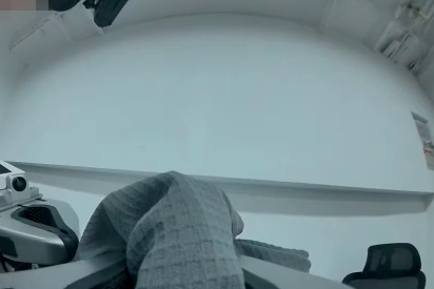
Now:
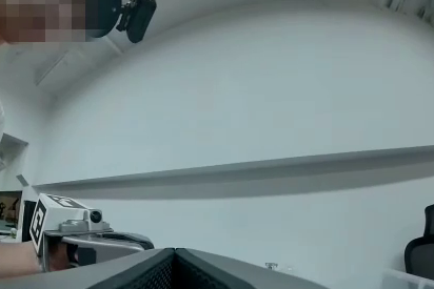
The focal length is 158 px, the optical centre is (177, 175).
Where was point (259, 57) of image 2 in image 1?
[239, 69]
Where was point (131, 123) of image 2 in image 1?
[94, 111]
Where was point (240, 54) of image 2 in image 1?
[221, 62]
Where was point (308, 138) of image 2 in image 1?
[266, 162]
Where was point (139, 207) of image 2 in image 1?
[90, 201]
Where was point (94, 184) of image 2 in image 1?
[48, 169]
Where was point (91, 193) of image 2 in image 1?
[44, 178]
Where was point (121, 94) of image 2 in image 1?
[92, 77]
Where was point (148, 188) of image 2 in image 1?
[101, 183]
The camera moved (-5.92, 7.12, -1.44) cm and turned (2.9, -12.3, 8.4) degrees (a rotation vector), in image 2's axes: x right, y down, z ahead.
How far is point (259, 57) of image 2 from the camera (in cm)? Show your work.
Match in image 1: (239, 69)
Lens distortion: too large to triangulate
Depth by eye ≈ 80.7 cm
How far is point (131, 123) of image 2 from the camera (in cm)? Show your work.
Match in image 1: (94, 111)
Lens distortion: too large to triangulate
Depth by eye ≈ 114.9 cm
